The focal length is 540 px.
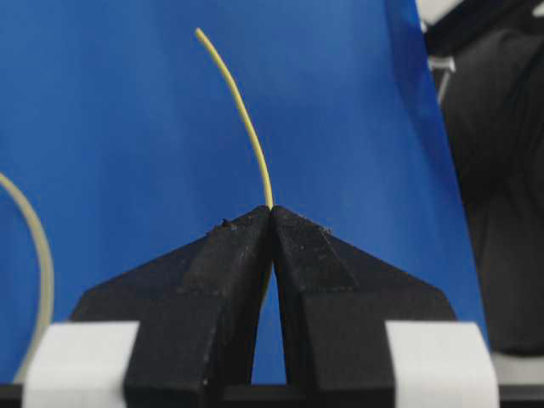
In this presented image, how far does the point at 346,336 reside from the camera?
6.8 centimetres

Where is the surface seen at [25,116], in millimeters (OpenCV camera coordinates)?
(-122, -44, 277)

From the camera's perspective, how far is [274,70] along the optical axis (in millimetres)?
328

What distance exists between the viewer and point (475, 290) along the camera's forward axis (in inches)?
13.36

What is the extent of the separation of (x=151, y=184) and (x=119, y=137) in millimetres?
31

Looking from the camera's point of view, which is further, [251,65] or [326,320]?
[251,65]

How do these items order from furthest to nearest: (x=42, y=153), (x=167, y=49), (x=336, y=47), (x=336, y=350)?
1. (x=336, y=47)
2. (x=167, y=49)
3. (x=42, y=153)
4. (x=336, y=350)

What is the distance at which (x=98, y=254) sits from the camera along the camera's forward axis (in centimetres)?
27.1

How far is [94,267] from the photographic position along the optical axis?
0.269 m

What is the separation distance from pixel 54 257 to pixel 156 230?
5.2 centimetres

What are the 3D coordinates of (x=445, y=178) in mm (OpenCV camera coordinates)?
(120, -14, 353)

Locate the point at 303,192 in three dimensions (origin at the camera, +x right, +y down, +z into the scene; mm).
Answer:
(24, -5, 314)

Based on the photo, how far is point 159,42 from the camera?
310 millimetres

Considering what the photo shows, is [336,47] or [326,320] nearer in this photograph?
[326,320]

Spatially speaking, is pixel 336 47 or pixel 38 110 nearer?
pixel 38 110

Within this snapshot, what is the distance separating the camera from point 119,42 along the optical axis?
303 millimetres

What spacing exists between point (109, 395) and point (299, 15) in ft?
1.042

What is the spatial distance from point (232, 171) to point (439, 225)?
13.8 cm

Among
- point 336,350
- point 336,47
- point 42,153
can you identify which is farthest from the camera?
point 336,47

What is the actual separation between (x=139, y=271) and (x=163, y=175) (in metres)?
0.209

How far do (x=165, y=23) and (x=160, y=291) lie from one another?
267 mm

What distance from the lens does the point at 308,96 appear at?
13.06 inches

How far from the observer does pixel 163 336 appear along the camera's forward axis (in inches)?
2.66
